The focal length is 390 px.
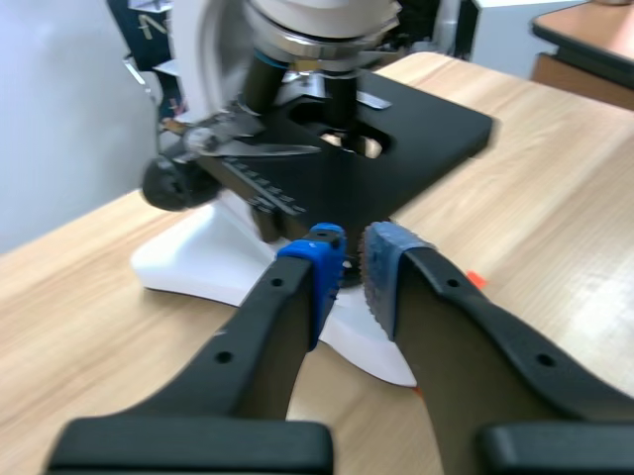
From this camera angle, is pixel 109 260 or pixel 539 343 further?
pixel 109 260

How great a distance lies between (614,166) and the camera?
1.571ft

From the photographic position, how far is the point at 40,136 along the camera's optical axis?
113.2 cm

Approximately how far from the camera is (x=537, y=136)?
0.537 m

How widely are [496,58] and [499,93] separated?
4.203ft

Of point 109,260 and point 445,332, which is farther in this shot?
point 109,260

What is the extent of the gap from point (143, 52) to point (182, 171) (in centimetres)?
118.5

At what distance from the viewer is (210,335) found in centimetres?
35.4

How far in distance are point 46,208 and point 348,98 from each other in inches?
52.63

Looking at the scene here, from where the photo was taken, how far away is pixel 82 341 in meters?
0.359

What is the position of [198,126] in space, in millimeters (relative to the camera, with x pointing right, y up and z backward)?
(-73, 71, -233)

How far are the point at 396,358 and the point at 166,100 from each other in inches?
50.81

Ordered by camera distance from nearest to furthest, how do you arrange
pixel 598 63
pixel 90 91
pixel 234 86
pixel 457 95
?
pixel 234 86 < pixel 457 95 < pixel 598 63 < pixel 90 91

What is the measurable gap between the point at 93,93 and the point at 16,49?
20.6cm

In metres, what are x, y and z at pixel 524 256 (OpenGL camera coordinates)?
(0.206, -0.012, -0.391)

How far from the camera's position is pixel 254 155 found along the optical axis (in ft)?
0.704

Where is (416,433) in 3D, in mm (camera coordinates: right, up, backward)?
(71, -139, -284)

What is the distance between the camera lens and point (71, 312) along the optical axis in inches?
15.13

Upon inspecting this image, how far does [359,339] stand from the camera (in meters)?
0.283

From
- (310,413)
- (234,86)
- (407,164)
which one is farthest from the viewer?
(310,413)

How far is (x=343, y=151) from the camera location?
21.3 centimetres

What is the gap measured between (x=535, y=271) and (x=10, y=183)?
4.456 feet

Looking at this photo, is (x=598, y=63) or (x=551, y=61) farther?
(x=551, y=61)
